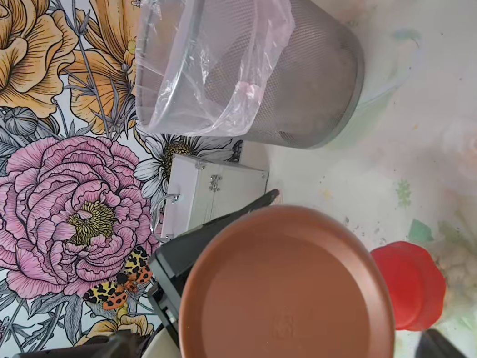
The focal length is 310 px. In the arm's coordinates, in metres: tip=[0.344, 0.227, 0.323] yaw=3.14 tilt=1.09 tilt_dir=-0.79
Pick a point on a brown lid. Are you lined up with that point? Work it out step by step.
Brown lid: pixel (287, 319)
Where the gripper would land if lowered straight down: (310, 335)
Error right in the picture ≈ -0.006 m
Error up in the picture ≈ 0.005 m
Picture right, in the arm's axes = (cos(yaw), sin(yaw)) = (cos(3.14), sin(3.14)) = (-1.000, 0.002)
Picture up, in the arm's axes = (-sin(yaw), cos(yaw)) = (-0.002, -1.000)
Move = error right * picture right + error up * picture up = -0.006 * (-1.000, 0.002) + 0.005 * (-0.002, -1.000) = (0.006, -0.005) m
Target = tip + move = (0.344, 0.227) + (0.006, -0.005) = (0.350, 0.222) m
Distance to move = sqrt(0.006^2 + (-0.005)^2) = 0.008 m
Lined up (within 0.02 m)? 0.008 < 0.02, so yes
